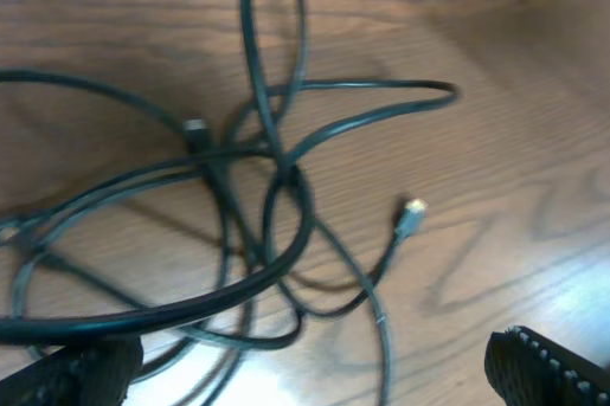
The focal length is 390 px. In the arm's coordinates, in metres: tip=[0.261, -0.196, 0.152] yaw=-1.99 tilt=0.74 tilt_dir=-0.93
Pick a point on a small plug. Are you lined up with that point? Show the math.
Small plug: at (413, 213)
Going straight down, the gripper lands at: (210, 306)
Gap right in the image ≈ 0.149 m
Gap up in the image ≈ 0.069 m
Image right, in the arm's axes = (cos(yaw), sin(yaw)) = (cos(-1.99), sin(-1.99)) = (-0.407, -0.913)
Image up, in the arm's axes = (-sin(yaw), cos(yaw)) = (0.913, -0.407)
Move = gap right × image right + gap up × image up = 0.149 × (-0.407, -0.913) + 0.069 × (0.913, -0.407) = (0.002, -0.164) m
New position = tip + move = (0.261, -0.196) + (0.002, -0.164) = (0.263, -0.360) m
Distance to move = √(0.002² + (-0.164)²) = 0.164 m
Lined up (within 0.02 m)? 0.164 ≥ 0.02, so no
